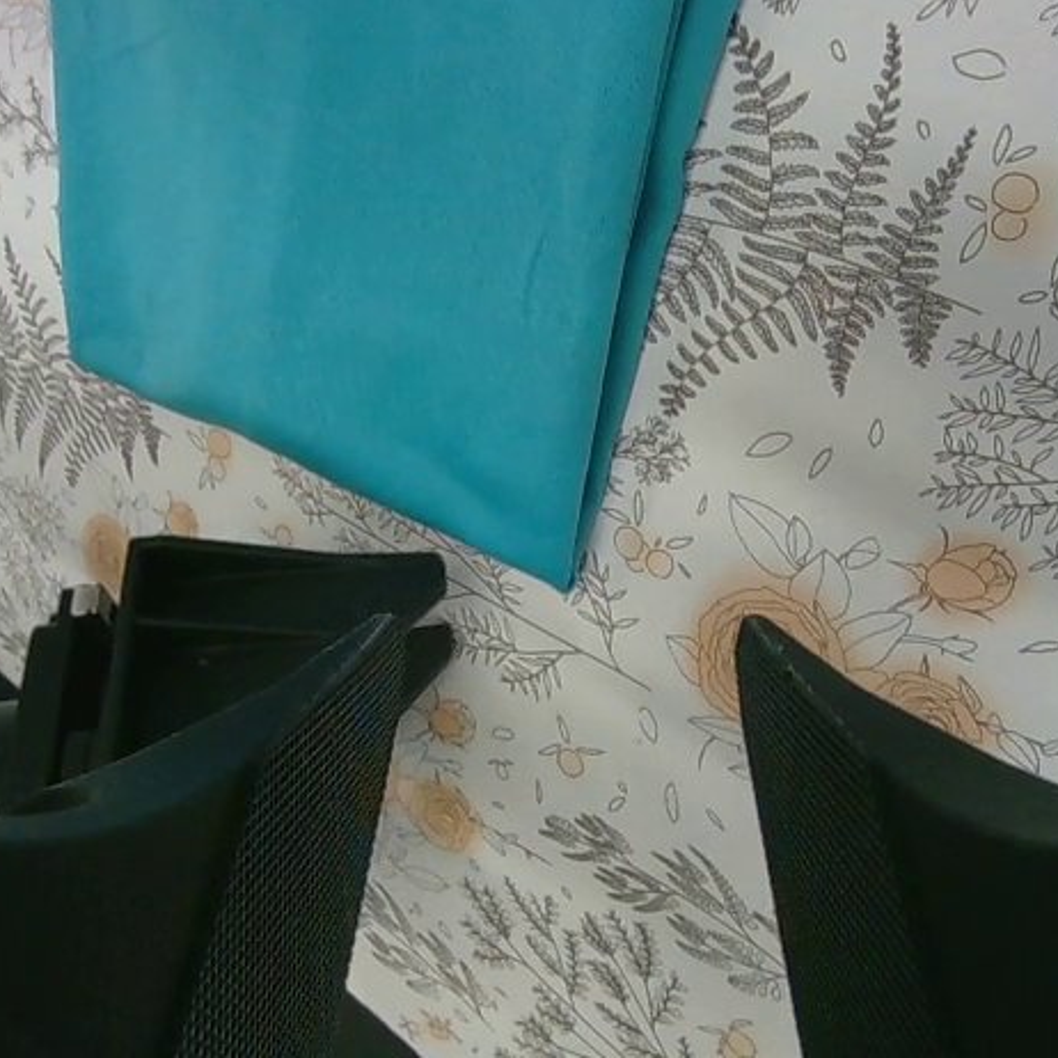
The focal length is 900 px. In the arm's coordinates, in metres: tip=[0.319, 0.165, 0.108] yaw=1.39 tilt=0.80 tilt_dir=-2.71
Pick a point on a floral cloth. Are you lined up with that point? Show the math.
Floral cloth: at (969, 427)
Where the gripper would land if lowered straight down: (762, 517)
Offset right in the picture ~ 0.046 m
Offset up in the picture ~ 0.027 m
Picture right, in the arm's axes = (cos(yaw), sin(yaw)) = (cos(1.39), sin(1.39)) = (0.180, 0.984)
Picture up, in the arm's axes = (-sin(yaw), cos(yaw)) = (-0.984, 0.180)
Move = offset right * picture right + offset up * picture up = 0.046 * (0.180, 0.984) + 0.027 * (-0.984, 0.180) = (-0.018, 0.050) m
Target = tip + move = (0.319, 0.165) + (-0.018, 0.050) = (0.301, 0.215) m
Length of the move = sqrt((-0.018)**2 + 0.050**2) = 0.053 m
Lined up (within 0.02 m)? 0.053 >= 0.02, so no
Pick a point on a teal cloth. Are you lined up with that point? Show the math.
Teal cloth: at (374, 193)
Where the gripper would land if lowered straight down: (762, 517)
Offset right in the picture ~ -0.104 m
Offset up in the picture ~ 0.082 m
Picture right, in the arm's axes = (cos(yaw), sin(yaw)) = (cos(1.39), sin(1.39)) = (0.180, 0.984)
Picture up, in the arm's axes = (-sin(yaw), cos(yaw)) = (-0.984, 0.180)
Move = offset right * picture right + offset up * picture up = -0.104 * (0.180, 0.984) + 0.082 * (-0.984, 0.180) = (-0.099, -0.088) m
Target = tip + move = (0.319, 0.165) + (-0.099, -0.088) = (0.220, 0.077) m
Length of the move = sqrt((-0.099)**2 + (-0.088)**2) = 0.132 m
Lined up (within 0.02 m)? 0.132 >= 0.02, so no
